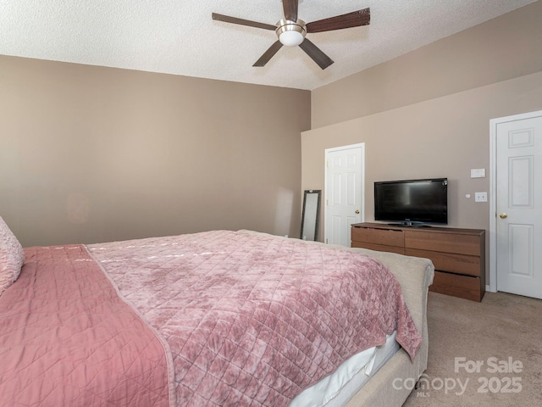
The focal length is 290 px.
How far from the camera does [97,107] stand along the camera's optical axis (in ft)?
12.6

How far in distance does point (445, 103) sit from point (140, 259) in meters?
3.92

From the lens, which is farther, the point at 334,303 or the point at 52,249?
the point at 52,249

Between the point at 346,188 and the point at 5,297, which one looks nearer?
the point at 5,297

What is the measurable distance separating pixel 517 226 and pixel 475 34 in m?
2.43

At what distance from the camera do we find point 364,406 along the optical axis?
47.5 inches

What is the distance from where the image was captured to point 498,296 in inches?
124

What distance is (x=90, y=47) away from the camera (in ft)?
11.3

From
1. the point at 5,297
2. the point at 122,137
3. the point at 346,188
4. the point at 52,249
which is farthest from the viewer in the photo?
the point at 346,188

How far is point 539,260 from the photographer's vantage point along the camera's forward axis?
3016 millimetres

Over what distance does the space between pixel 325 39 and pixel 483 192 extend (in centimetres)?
270

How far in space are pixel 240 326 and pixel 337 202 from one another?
169 inches

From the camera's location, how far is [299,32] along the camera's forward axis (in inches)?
99.7

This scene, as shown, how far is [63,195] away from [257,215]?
2820 millimetres

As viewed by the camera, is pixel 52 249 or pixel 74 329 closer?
pixel 74 329

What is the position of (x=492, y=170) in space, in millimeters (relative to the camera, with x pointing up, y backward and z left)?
(376, -3293, -2557)

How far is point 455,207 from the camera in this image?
3594 mm

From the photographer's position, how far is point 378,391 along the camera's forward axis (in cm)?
129

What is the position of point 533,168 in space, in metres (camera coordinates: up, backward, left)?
(0.37, -3.04, -2.80)

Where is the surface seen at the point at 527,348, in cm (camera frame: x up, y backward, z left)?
(-107, -209, -188)

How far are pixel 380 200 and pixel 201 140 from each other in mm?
2897

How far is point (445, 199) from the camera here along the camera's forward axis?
140 inches

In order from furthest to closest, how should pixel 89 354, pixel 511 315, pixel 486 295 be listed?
pixel 486 295 > pixel 511 315 > pixel 89 354
